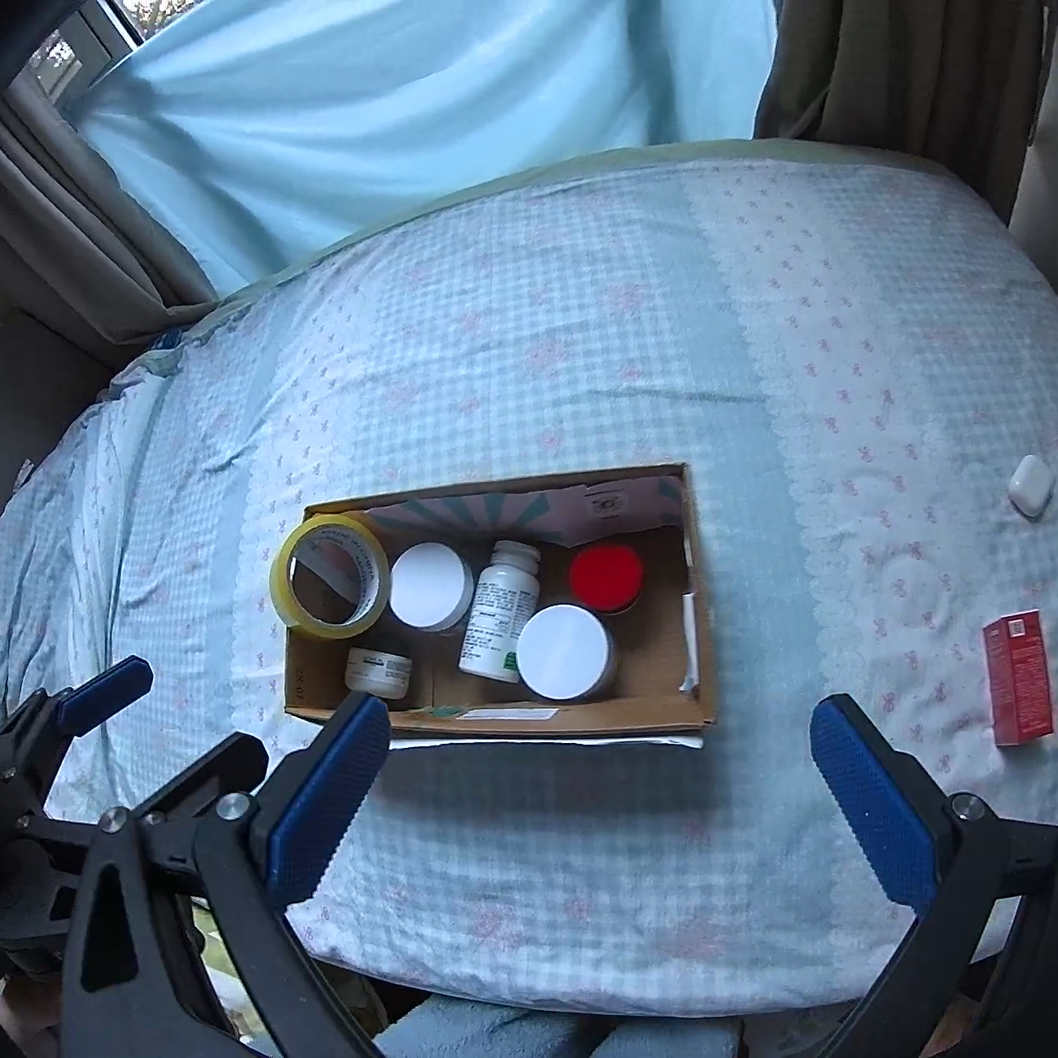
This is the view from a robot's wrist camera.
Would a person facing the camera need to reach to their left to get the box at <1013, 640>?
yes

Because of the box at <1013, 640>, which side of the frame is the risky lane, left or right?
right

